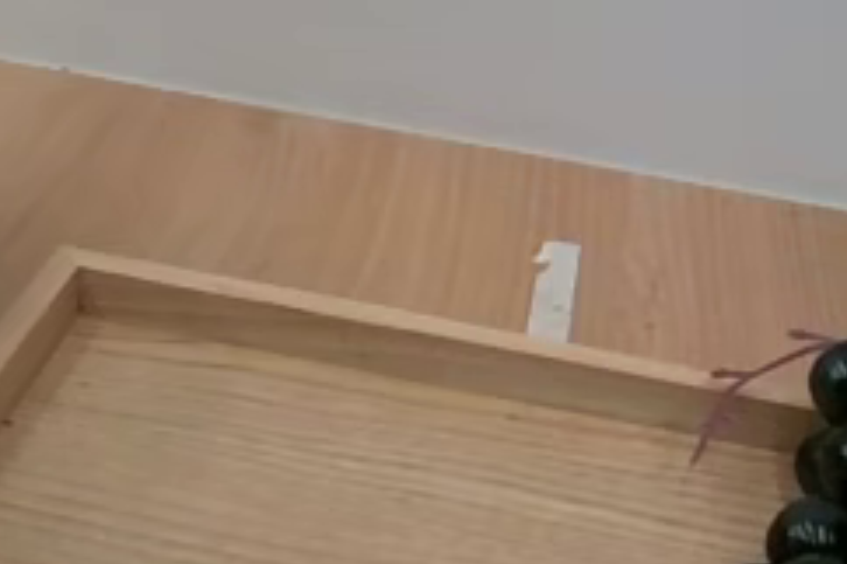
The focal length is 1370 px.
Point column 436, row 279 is 0 cm above the table.
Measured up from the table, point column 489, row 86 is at 2 cm.
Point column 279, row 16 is 3 cm above the table.
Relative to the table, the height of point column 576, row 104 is 2 cm.
